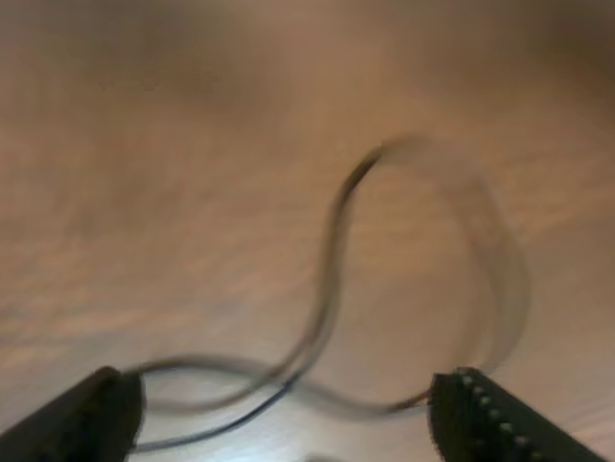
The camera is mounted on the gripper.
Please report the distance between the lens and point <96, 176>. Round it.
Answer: Close to 12 in.
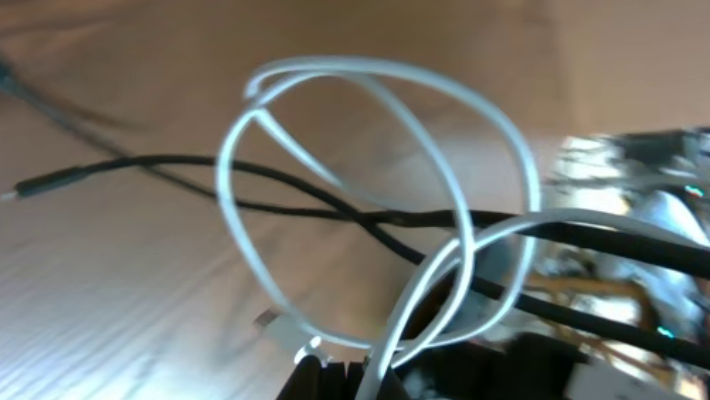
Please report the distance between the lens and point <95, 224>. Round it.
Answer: Close to 11 in.
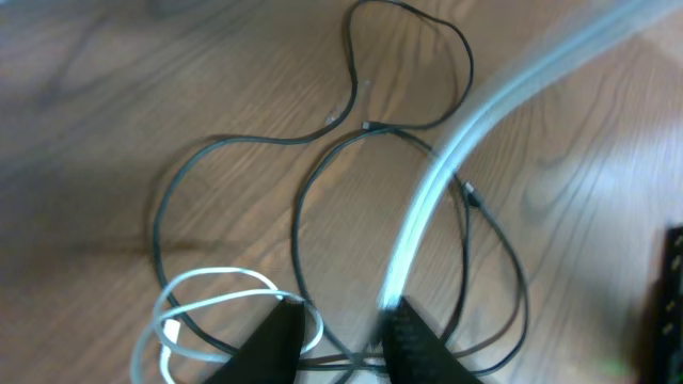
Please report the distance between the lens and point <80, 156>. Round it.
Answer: Close to 11 in.
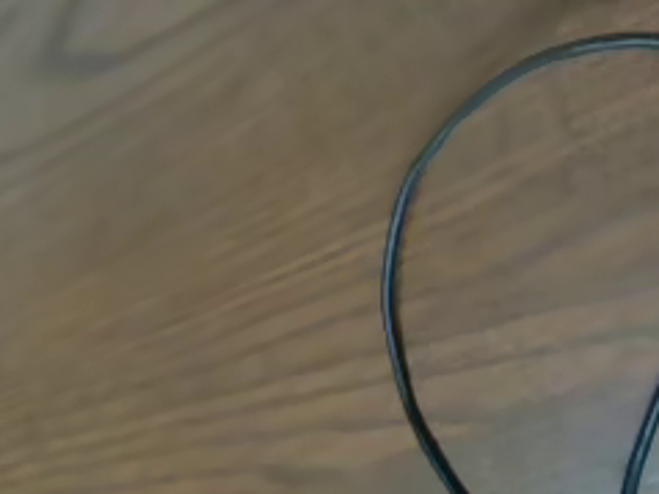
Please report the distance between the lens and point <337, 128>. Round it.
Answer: Close to 15 in.
